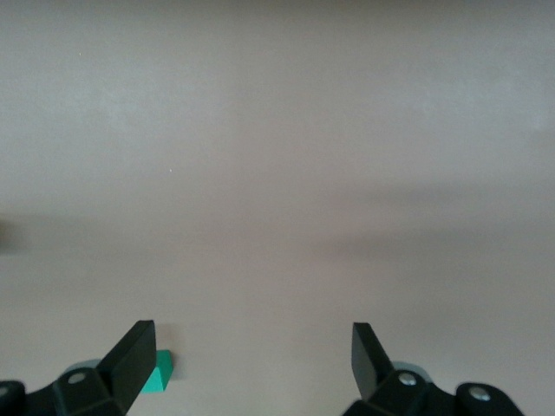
**Question:** the depth at pixel (400, 58)?
(A) 22.2 cm
(B) 76.3 cm
(C) 50.5 cm
(D) 33.5 cm
**Answer:** (C)

**Question:** Next, the distance between pixel (477, 218) and pixel (170, 240).
(A) 52.2 cm
(B) 102.8 cm
(C) 26.5 cm
**Answer:** (A)

**Question:** Does pixel (170, 240) fall at a range of less than 70 cm from the camera?
(A) No
(B) Yes
**Answer:** (B)

**Question:** What depth does the camera see pixel (98, 349) at?
(A) 25.3 cm
(B) 39.3 cm
(C) 61.0 cm
(D) 94.8 cm
**Answer:** (C)

**Question:** From pixel (306, 36), how far is pixel (9, 116)?
(A) 95.7 cm
(B) 47.0 cm
(C) 23.1 cm
**Answer:** (B)

**Question:** So how far away from us is pixel (9, 116) in this picture?
(A) 36.0 cm
(B) 72.9 cm
(C) 51.2 cm
(D) 25.3 cm
**Answer:** (C)

**Question:** what is distance of pixel (206, 172) to the camera
(A) 54.0 cm
(B) 25.1 cm
(C) 5.4 cm
(D) 11.7 cm
**Answer:** (A)

**Question:** Estimate the distance between the camera and pixel (477, 218).
(A) 257.1 cm
(B) 56.7 cm
(C) 120.7 cm
(D) 26.6 cm
**Answer:** (B)

